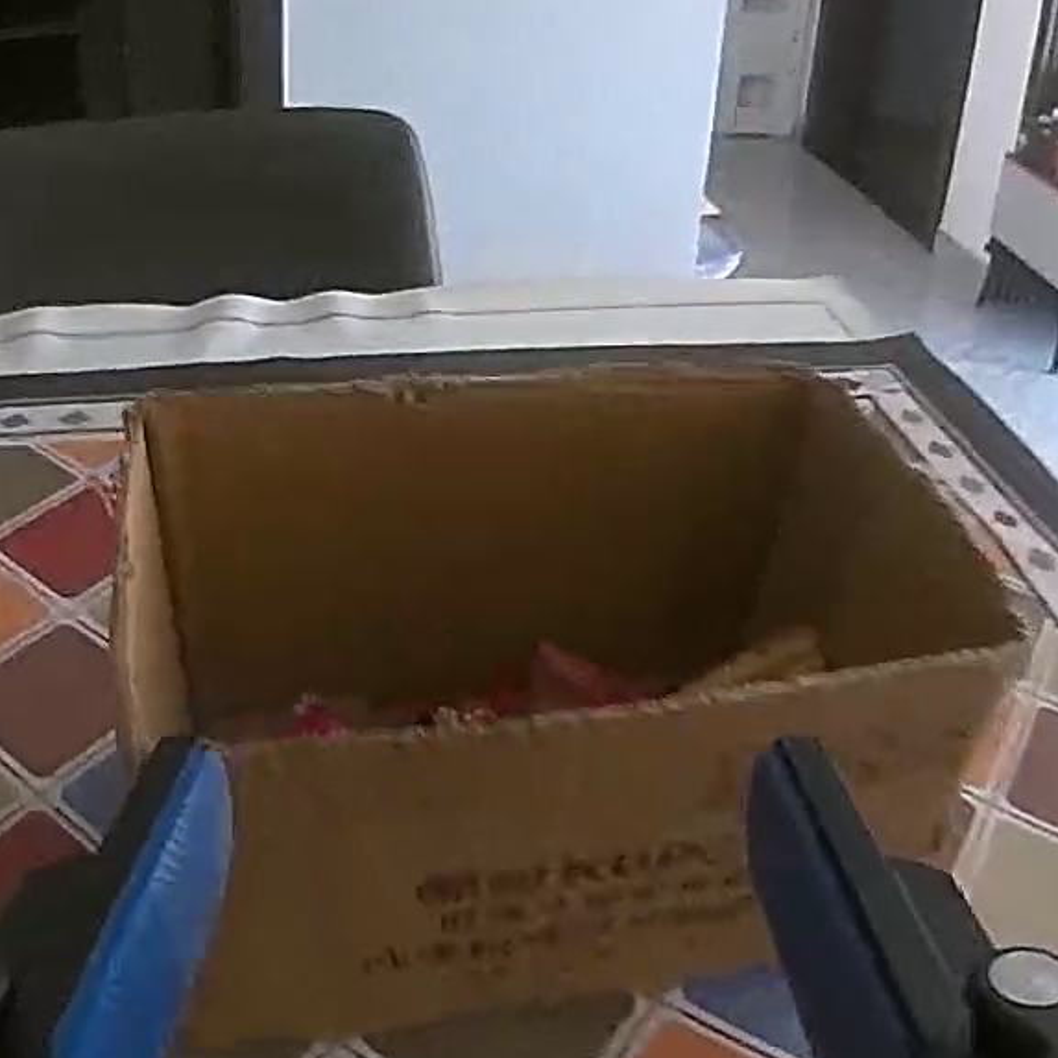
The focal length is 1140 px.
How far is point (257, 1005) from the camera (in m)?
0.297
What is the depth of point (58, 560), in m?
0.514
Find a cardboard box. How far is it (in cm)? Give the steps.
Position in the image: (383, 543)
Endpoints: (552, 376), (590, 990)
Span in pixels = √((590 − 552)² + (990 − 376)²) = 615 px
True span ≈ 19.5 cm
Distance from the camera = focal length × true span / span in pixels = 1140 × 19.5 / 615 = 36.1 cm
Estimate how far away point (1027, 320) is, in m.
2.567
